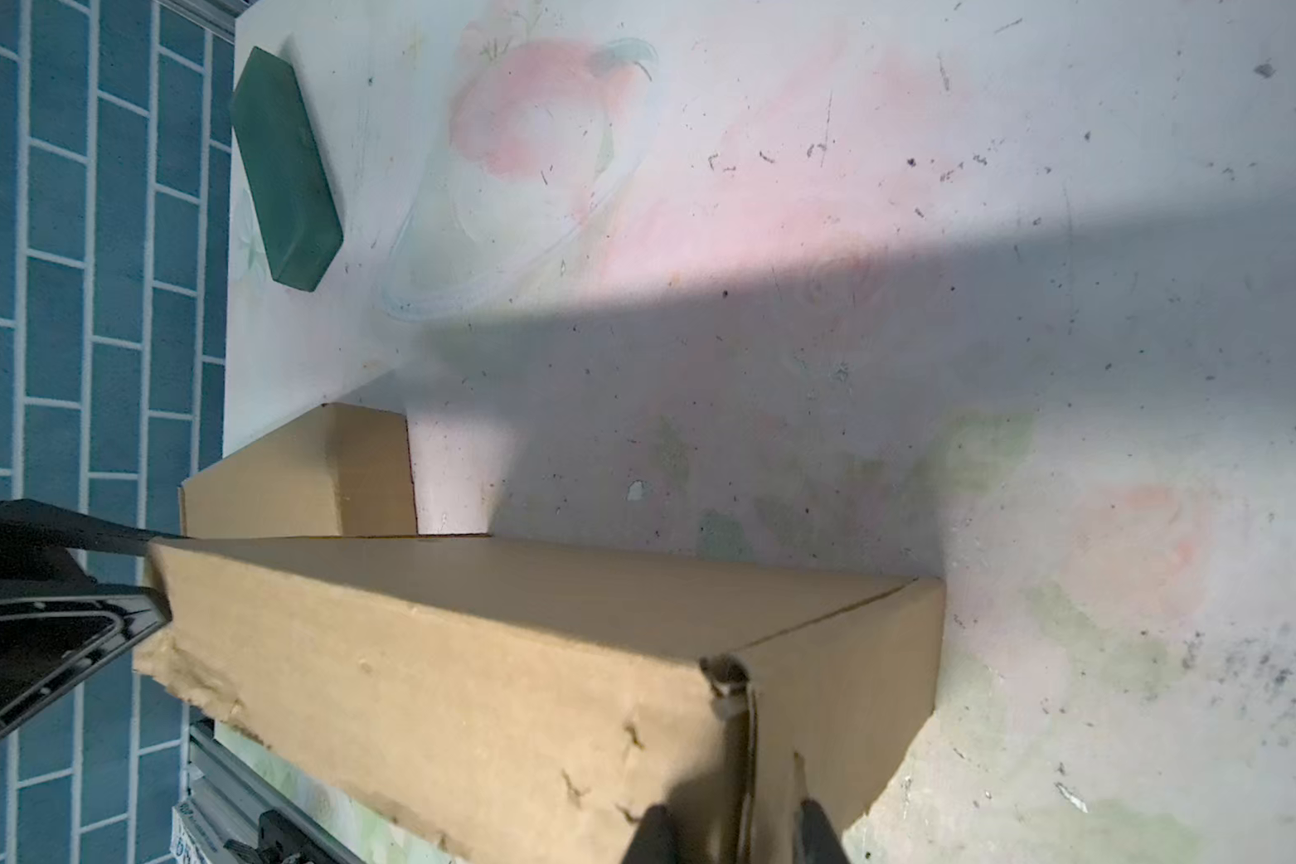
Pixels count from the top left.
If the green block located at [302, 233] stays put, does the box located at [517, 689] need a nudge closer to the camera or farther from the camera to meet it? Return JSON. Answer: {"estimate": "farther"}
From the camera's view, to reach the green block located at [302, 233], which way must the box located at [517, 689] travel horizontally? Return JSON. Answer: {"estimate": "left"}
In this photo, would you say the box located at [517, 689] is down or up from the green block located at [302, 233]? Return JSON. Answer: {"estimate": "down"}
